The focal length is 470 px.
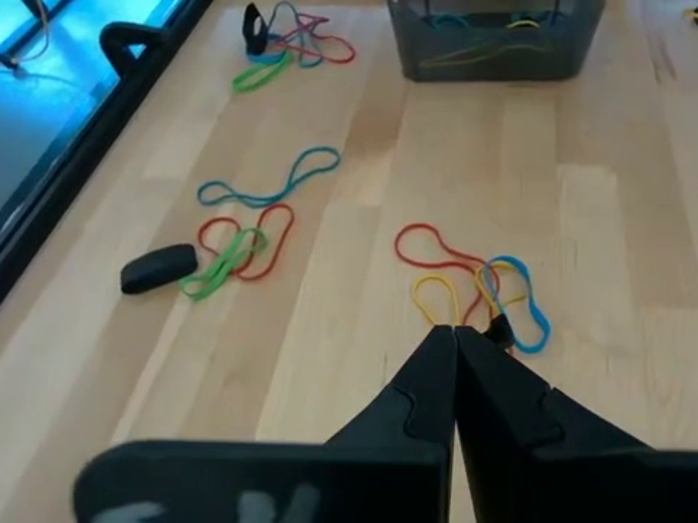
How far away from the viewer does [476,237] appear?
1.154ft

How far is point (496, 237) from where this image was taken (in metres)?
0.35

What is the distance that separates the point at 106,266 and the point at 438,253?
267 mm

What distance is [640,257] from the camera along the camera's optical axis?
1.037 feet

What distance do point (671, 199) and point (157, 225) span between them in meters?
0.42

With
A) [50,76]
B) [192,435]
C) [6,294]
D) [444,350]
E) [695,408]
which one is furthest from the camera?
[50,76]

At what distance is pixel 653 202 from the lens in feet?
1.12

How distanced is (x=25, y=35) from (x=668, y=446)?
3.27 m

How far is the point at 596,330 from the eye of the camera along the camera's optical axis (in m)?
0.29

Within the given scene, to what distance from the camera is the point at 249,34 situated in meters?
0.54

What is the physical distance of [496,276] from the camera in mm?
329

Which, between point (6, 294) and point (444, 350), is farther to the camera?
point (6, 294)

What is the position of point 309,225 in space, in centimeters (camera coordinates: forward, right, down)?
(38.7, -3.1, -2.9)

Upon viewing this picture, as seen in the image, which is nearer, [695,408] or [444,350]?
[444,350]

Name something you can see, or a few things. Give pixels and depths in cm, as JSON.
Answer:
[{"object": "small dark grey rectangular bin", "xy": [498, 35], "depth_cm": 41.5}]

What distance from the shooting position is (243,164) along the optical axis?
1.455 ft

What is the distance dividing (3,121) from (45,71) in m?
0.36

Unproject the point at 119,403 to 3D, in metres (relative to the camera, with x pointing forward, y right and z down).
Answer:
(0.327, -0.152, 0.095)
